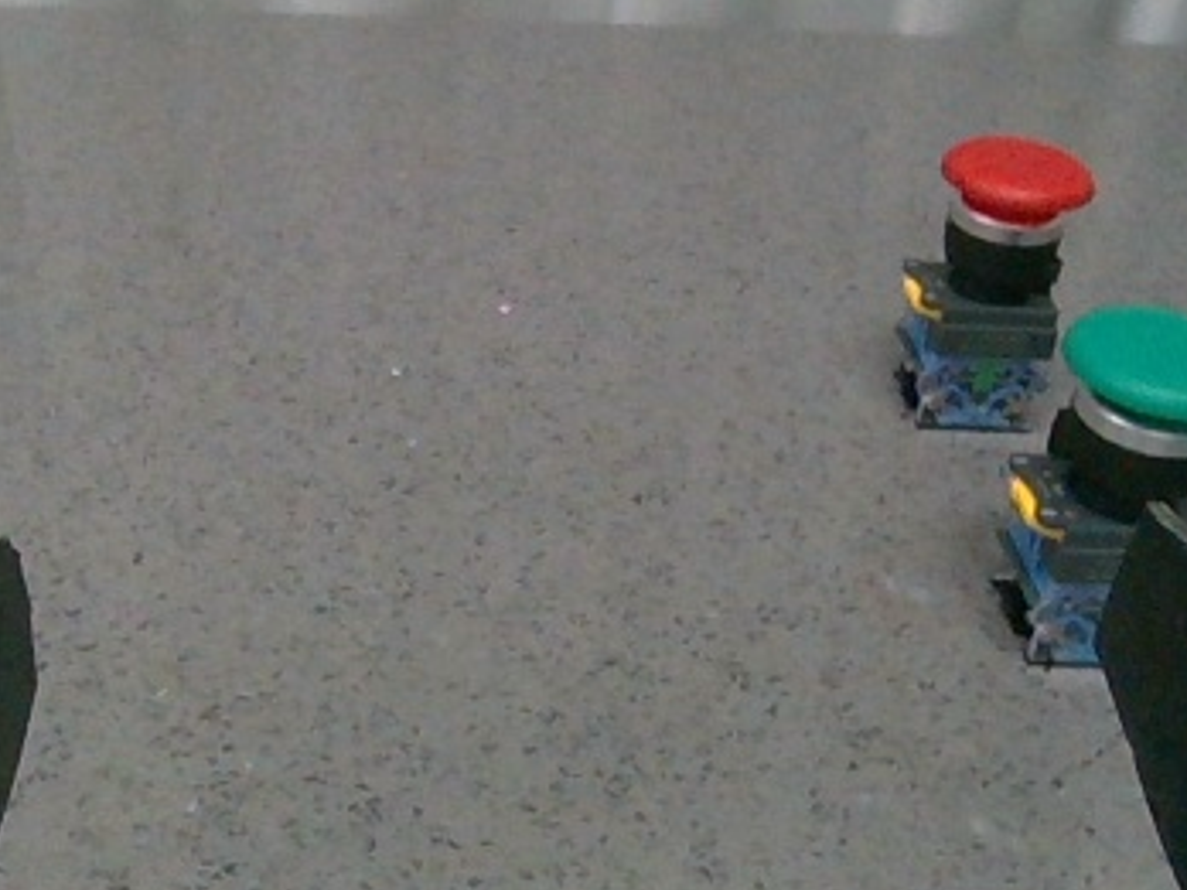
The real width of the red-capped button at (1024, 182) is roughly 4 cm.
